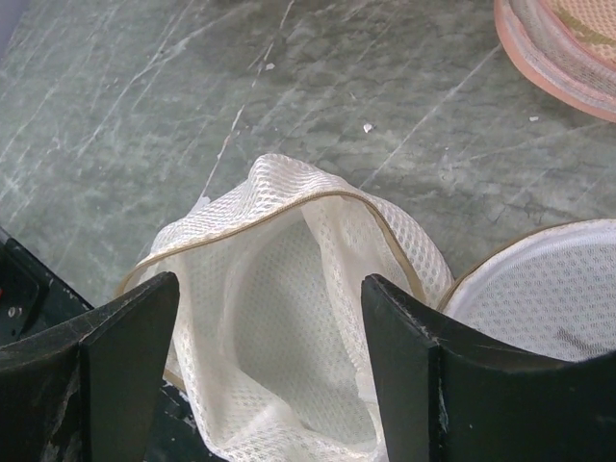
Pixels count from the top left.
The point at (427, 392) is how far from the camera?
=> 8.2 centimeters
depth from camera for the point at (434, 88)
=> 27.3 centimeters
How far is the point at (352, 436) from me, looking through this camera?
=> 24.3 centimeters
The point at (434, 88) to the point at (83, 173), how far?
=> 35.8 centimeters
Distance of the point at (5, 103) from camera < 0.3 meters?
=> no
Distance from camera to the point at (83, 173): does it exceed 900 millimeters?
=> no
